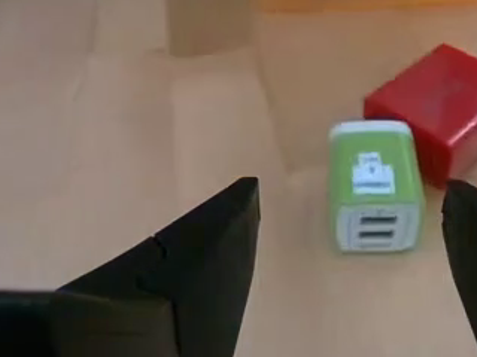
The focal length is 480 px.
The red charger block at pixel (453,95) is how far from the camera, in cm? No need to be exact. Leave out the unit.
20
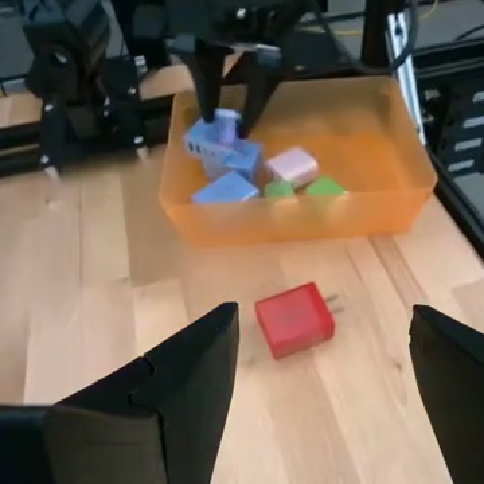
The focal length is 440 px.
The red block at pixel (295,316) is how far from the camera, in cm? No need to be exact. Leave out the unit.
36
